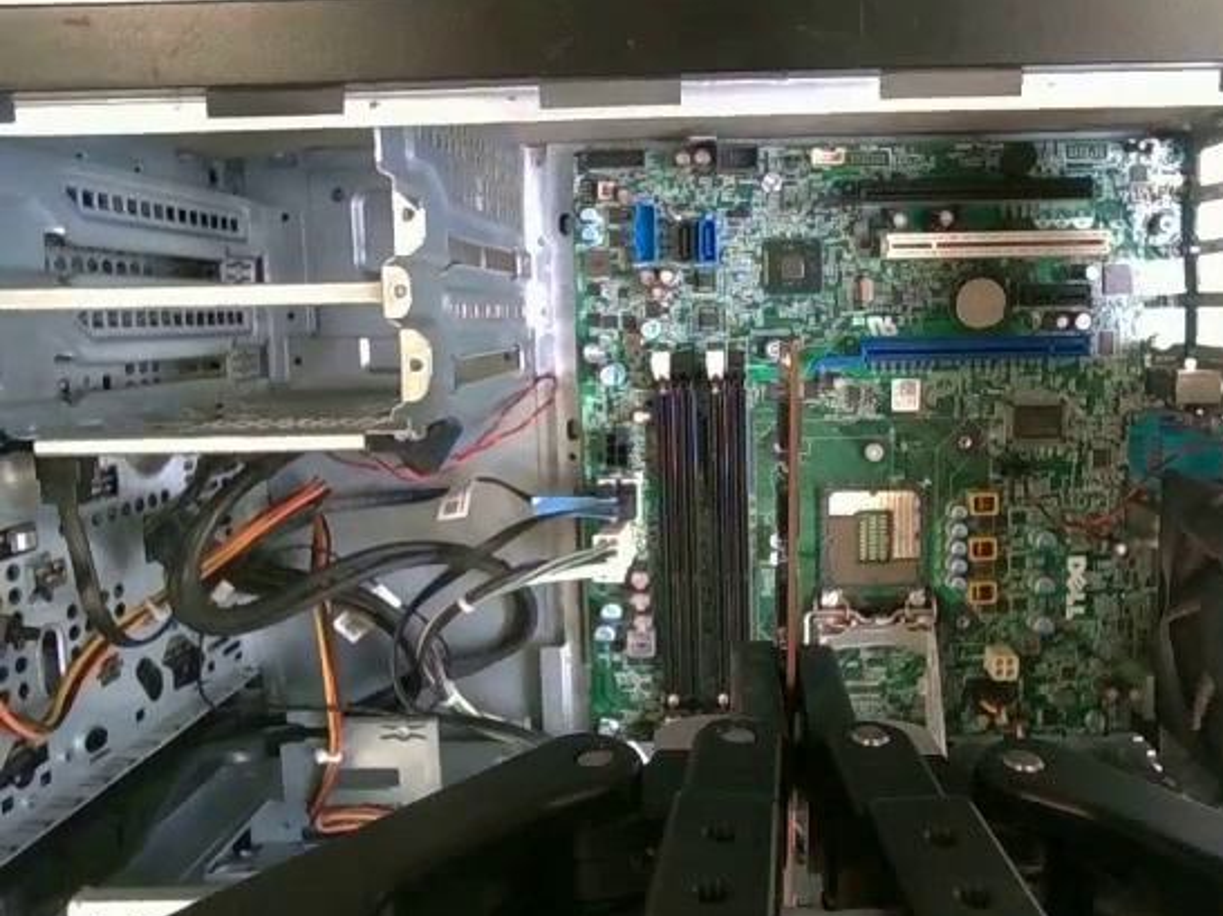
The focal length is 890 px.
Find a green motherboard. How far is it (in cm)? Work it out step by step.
Location: (953, 278)
Opposite edges: (585, 438), (1177, 438)
Size in pixels = 1177 − 585 = 592 px
Real size ≈ 23.7 cm
Distance from the camera = focal length × real size ÷ size in pixels = 890 × 23.7 ÷ 592 = 35.6 cm
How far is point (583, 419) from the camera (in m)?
0.362
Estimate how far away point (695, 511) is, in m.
0.358
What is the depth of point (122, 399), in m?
0.283
